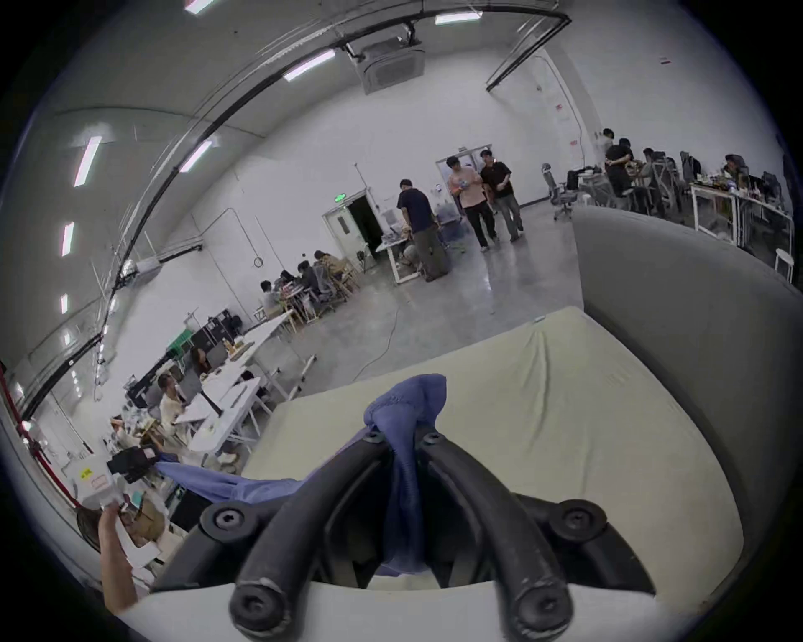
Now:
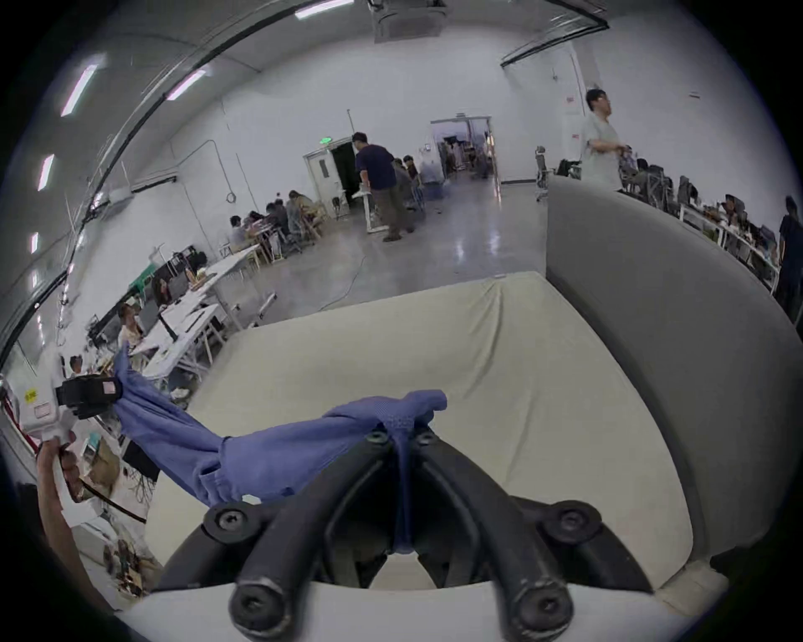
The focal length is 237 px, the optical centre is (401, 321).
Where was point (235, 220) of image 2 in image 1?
[265, 285]
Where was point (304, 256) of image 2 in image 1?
[338, 314]
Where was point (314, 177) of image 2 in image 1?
[336, 234]
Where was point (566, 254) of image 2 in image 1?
[602, 285]
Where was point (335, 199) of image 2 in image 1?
[359, 253]
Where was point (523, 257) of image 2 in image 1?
[555, 285]
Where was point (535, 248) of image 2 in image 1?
[564, 272]
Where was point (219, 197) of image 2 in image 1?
[247, 262]
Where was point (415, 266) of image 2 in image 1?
[450, 313]
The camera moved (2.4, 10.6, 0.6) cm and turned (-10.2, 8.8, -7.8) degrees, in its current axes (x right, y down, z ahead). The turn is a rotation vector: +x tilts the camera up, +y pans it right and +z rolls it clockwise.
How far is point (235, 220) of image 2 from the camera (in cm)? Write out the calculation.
In image 1: (265, 285)
Lens distortion: too large to triangulate
Depth ≈ 373.7 cm
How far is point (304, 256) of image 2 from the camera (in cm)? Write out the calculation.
In image 1: (338, 314)
Lens distortion: small
Corrected for the turn = (338, 314) rotated by (10.2, -8.8, 7.8) degrees = (300, 258)
Disparity in x = 300 - 304 = -4 px, too small to triangulate
Depth ≈ 407.8 cm
